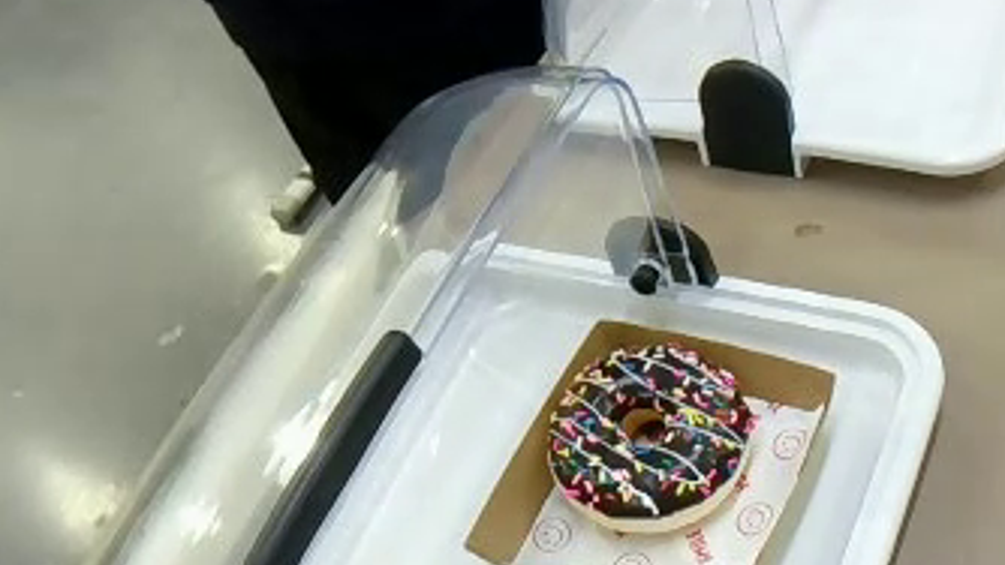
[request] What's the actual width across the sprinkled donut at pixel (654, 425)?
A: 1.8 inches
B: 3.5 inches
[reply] B
